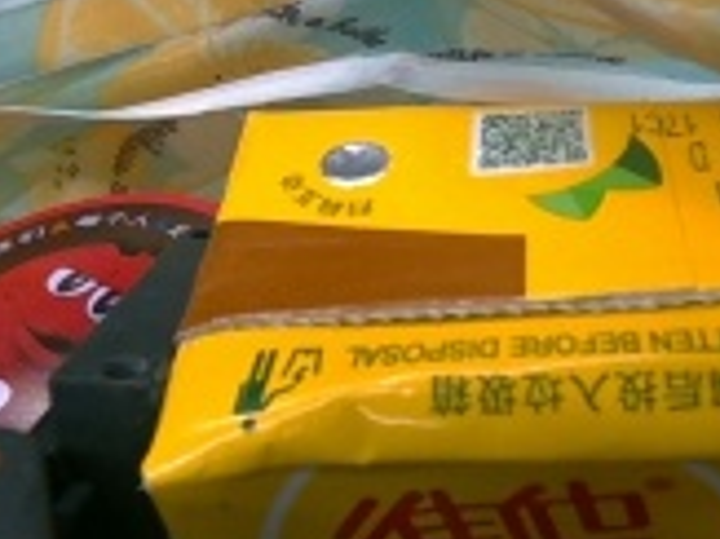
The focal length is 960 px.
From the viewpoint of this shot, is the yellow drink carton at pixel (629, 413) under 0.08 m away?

yes

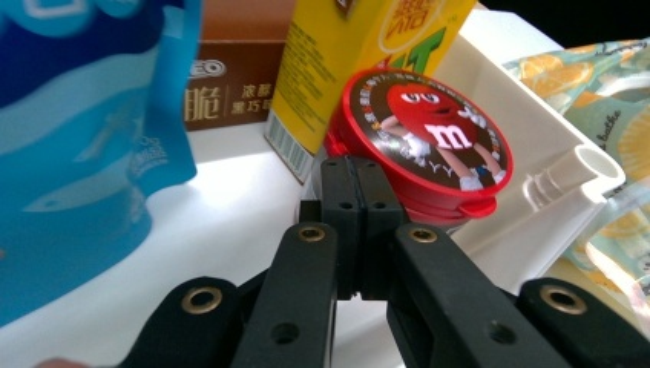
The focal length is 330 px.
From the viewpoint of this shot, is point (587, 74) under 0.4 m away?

yes

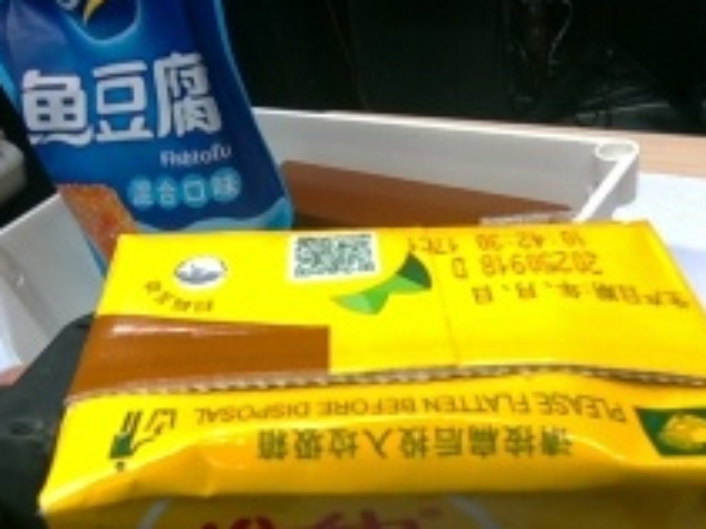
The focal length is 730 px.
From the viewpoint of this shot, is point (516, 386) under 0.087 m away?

yes

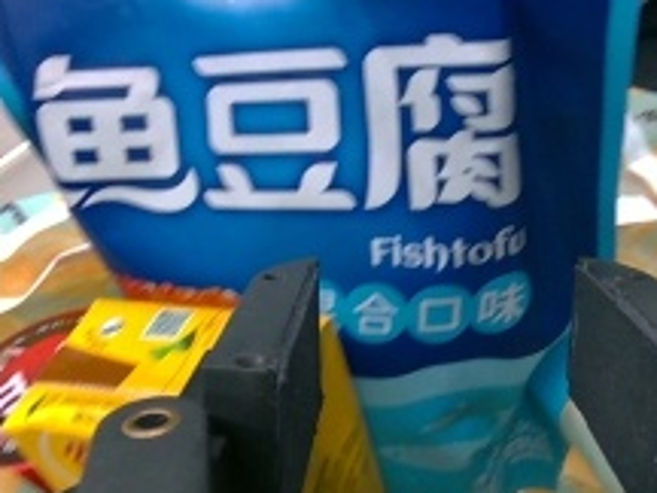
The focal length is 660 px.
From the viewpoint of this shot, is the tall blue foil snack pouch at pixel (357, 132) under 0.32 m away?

yes

